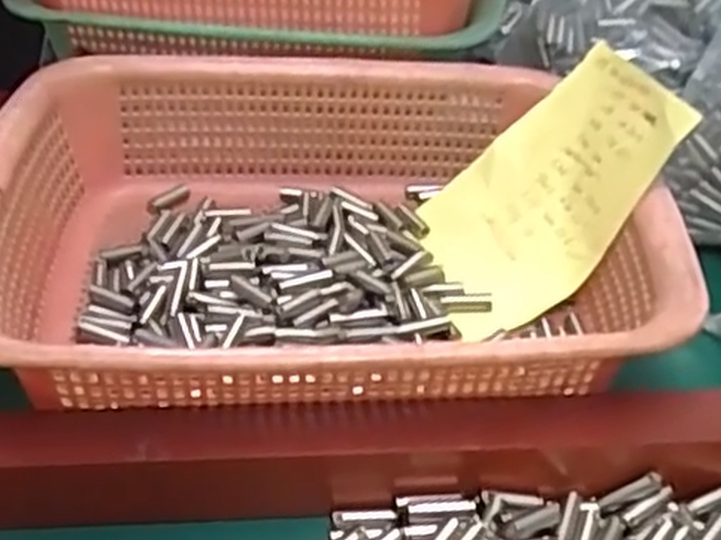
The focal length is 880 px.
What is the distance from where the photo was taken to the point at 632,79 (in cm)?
42.8

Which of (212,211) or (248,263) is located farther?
(212,211)

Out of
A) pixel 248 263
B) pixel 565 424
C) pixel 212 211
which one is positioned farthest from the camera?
pixel 212 211

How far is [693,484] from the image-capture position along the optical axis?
349 millimetres

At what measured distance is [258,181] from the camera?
1.624ft

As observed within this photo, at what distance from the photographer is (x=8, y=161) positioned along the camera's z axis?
0.380m

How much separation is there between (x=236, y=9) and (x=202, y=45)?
2.8 centimetres

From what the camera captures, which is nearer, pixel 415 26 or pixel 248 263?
pixel 248 263

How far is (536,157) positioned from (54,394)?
0.263 m

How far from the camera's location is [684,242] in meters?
0.364

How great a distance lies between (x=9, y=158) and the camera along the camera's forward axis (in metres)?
0.382

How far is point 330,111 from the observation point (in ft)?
1.575

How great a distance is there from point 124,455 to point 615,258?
0.752 ft

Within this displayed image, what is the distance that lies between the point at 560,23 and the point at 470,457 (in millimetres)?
288

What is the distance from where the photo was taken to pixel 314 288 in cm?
40.8

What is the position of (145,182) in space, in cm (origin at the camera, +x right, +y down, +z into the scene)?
(-11.7, -4.8, 48.0)

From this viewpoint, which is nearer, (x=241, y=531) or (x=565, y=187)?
(x=241, y=531)

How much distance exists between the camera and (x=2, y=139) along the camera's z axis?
0.385m

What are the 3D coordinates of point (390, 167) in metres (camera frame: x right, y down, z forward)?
(0.017, -0.059, 0.503)

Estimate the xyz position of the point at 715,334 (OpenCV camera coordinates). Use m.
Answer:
(0.172, 0.031, 0.431)

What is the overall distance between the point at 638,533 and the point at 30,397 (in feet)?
0.751

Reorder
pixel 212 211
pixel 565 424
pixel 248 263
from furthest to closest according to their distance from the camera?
pixel 212 211 → pixel 248 263 → pixel 565 424

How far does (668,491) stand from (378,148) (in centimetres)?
24.1
